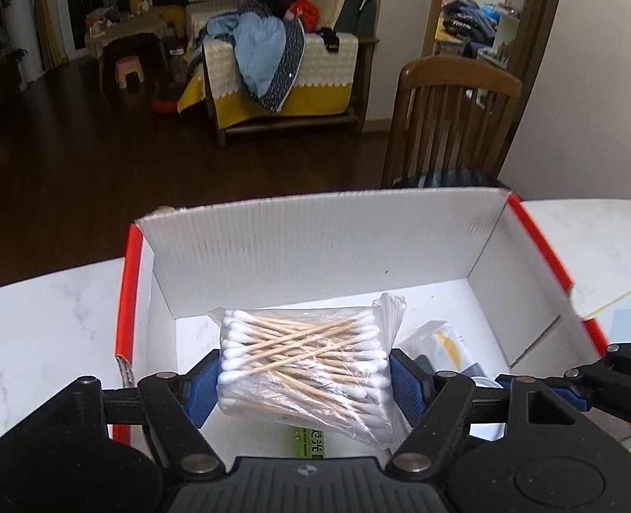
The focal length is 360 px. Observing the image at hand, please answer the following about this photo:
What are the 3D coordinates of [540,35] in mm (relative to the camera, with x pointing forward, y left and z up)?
(1785, -1547, 1528)

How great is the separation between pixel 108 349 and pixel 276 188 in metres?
1.334

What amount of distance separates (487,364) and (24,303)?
1.436 feet

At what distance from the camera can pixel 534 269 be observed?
0.234 meters

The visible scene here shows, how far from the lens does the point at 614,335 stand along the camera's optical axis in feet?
0.978

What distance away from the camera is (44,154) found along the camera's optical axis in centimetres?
172.5

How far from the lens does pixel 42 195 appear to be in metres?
1.471

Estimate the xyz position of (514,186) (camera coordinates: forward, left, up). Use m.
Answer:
(1.029, -0.641, 0.229)

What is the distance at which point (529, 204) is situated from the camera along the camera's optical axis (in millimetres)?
434

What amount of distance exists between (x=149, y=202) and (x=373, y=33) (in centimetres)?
135.0

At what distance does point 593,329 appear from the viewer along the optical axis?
0.587 ft

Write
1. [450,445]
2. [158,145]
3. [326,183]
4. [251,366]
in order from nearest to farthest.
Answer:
[450,445]
[251,366]
[326,183]
[158,145]

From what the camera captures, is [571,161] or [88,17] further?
[88,17]

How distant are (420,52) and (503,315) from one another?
1.885 m

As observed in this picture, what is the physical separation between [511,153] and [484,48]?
217.3 cm

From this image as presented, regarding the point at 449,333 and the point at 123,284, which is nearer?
the point at 123,284

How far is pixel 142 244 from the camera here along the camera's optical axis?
203 mm

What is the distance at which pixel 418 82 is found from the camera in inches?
30.25

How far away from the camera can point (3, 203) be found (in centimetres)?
141.8

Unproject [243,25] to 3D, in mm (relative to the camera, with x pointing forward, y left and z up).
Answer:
(1272, 293, 965)

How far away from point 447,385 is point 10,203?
2.158 metres

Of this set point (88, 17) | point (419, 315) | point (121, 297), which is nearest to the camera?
point (121, 297)

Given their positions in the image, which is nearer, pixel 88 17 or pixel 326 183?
pixel 326 183
